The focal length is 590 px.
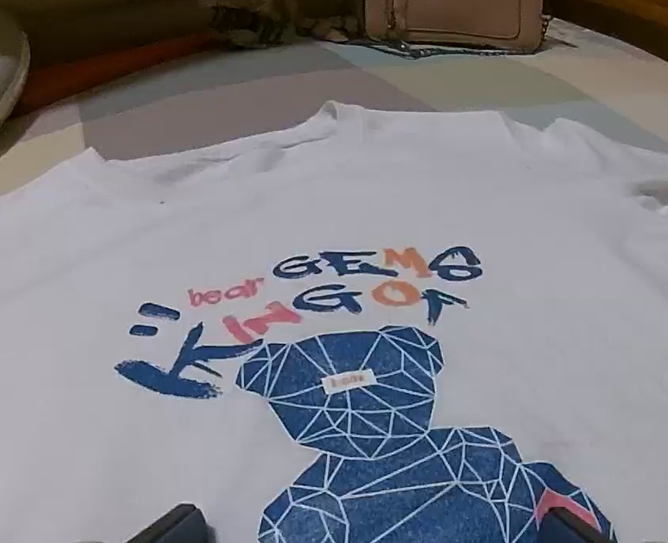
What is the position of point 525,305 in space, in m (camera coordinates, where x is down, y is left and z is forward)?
(0.012, -0.076, 0.227)

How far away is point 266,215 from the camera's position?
286mm

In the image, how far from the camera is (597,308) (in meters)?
0.225

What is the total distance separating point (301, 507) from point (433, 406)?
55mm

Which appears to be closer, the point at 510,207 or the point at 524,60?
the point at 510,207

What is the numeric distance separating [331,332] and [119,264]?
107mm

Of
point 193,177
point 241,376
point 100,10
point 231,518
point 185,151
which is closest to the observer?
point 231,518

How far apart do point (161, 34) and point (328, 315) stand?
523mm

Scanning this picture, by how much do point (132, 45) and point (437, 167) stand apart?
43.9 centimetres

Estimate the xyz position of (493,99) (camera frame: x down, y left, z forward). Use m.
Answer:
(-0.145, -0.127, 0.459)

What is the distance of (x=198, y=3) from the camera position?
62.8 cm

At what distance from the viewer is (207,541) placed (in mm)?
143

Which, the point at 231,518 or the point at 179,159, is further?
the point at 179,159

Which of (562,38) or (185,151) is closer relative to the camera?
(185,151)

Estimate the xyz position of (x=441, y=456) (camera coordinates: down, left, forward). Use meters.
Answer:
(0.055, -0.032, 0.167)

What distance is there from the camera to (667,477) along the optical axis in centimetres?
15.7

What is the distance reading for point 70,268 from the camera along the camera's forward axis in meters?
0.254

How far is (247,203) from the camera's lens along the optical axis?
296 mm

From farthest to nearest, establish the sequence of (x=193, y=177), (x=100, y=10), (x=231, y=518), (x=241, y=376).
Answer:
1. (x=100, y=10)
2. (x=193, y=177)
3. (x=241, y=376)
4. (x=231, y=518)

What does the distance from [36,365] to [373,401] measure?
12.7cm

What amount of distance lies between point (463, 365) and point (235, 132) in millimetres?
248

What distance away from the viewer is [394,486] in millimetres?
158

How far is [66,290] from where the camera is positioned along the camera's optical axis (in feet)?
0.789
